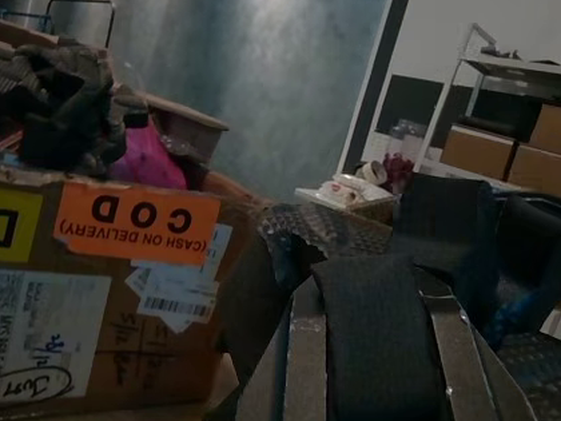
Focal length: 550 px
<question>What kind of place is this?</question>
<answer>A dim, cluttered storage or packing area</answer>
<question>Which is closer: the spot at (91,358), the spot at (369,290)?</question>
<answer>the spot at (369,290)</answer>
<question>Looking at this photo, what's the depth of the dark rag at (71,108)? Roughly is fine. Say it as you would aloud.</question>
<answer>thirty-nine centimetres</answer>
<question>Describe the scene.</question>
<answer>A large cardboard box with several labels sits on the left, overfilled with dark and pink material. Dark gripper parts extend up from the bottom, with bubble wrap and dark items behind them. A metal shelf holding brown boxes stands on the right, near a bluish-grey wall or door.</answer>
<question>Give me the range from the camera to the spot at (254,414). Roughly is fine. Say it as you would aloud.</question>
<answer>seven centimetres</answer>
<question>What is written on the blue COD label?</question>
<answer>The COD label is orange, not blue, and it reads "COD (CASH ON DELIVERY)" upside down.</answer>
